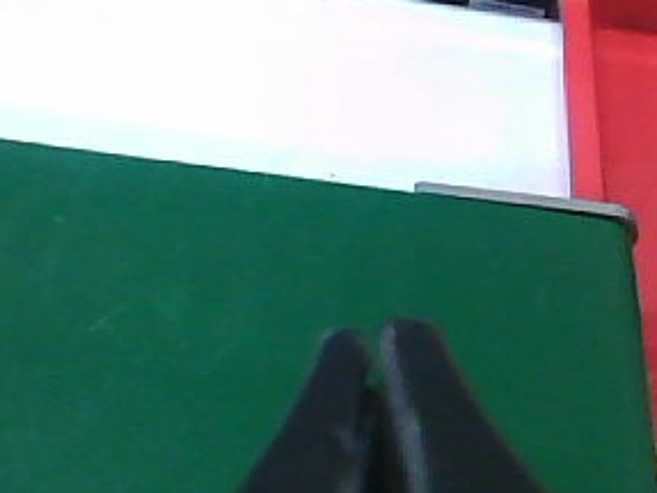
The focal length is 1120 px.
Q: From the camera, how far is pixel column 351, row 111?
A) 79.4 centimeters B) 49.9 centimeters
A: B)
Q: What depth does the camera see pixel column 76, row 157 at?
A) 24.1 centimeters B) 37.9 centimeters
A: B)
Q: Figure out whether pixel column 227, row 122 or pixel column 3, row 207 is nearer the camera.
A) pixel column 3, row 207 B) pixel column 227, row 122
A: A)
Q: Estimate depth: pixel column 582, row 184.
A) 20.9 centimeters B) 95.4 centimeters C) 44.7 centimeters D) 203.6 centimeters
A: C)
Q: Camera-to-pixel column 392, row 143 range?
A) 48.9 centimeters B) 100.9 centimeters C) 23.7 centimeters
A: A)
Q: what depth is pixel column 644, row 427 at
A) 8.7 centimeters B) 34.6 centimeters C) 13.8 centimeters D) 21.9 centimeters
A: B)
